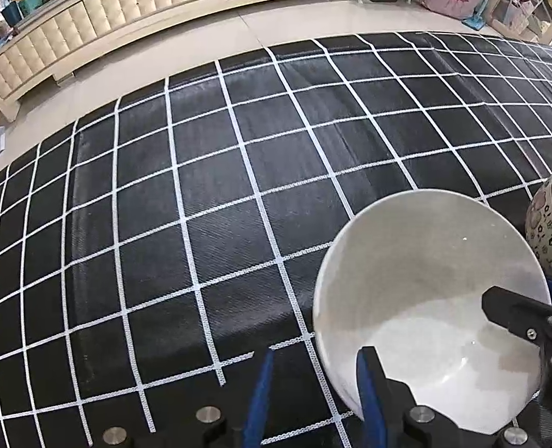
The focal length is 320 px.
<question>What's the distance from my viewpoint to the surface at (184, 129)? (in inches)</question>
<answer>I'd say 9.3 in.</answer>
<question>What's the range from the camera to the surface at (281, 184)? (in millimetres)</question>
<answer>Its depth is about 203 mm.</answer>
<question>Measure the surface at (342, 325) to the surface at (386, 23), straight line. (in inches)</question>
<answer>That's roughly 55.4 in.</answer>
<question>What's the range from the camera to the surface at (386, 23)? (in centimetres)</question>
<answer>The camera is 110.6 cm from the surface at (386, 23).</answer>
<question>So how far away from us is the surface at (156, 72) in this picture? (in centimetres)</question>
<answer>Approximately 99.5 cm.</answer>
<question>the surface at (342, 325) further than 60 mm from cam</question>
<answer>Yes</answer>
